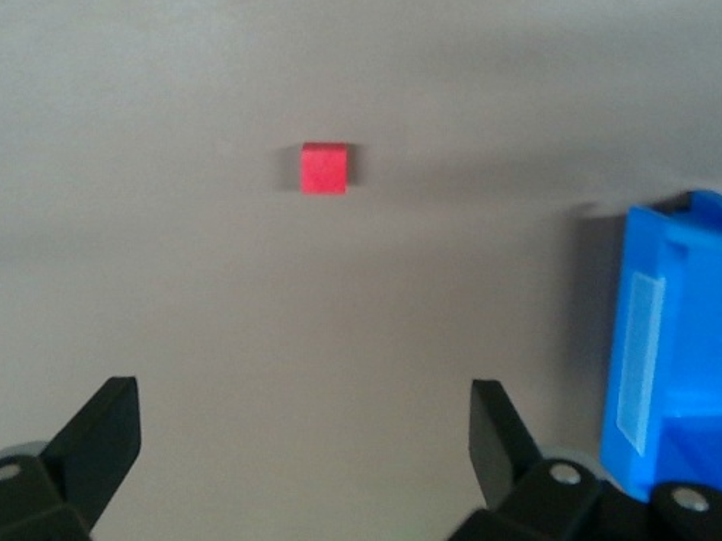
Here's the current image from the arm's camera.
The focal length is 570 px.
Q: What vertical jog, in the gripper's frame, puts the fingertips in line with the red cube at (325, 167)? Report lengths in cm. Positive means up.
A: 6.3
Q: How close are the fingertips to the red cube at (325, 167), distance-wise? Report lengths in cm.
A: 29.0
